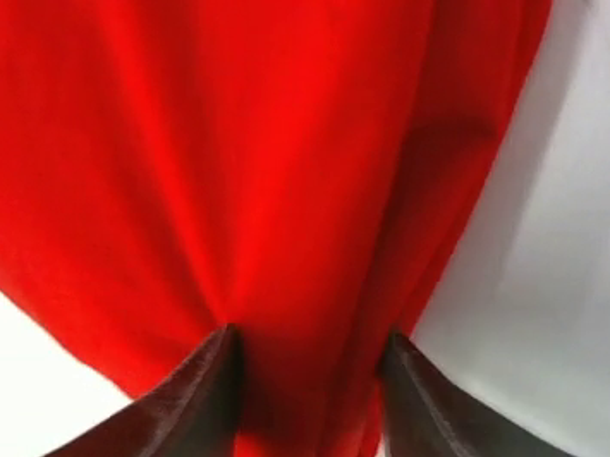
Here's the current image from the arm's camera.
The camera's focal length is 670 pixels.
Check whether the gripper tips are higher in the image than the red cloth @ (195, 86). No.
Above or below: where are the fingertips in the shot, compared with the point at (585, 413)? Above.
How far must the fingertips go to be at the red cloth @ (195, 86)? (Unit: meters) 0.069 m.
